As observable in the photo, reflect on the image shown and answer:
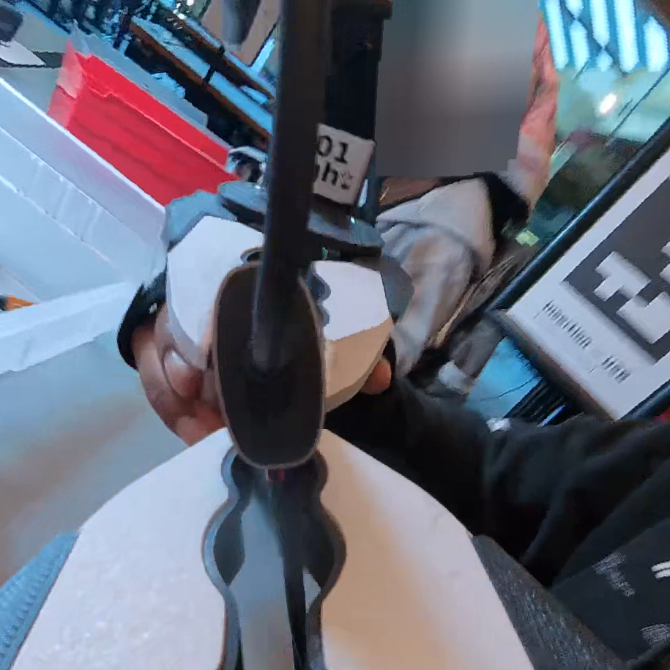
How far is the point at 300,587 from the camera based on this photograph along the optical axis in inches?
5.48

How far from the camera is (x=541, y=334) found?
2.651 ft

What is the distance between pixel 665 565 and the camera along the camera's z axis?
336mm

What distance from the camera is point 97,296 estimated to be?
1.177ft

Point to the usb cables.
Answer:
(293, 581)

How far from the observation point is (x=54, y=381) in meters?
0.349

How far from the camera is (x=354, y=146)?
0.273 meters

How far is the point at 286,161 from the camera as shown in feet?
0.257
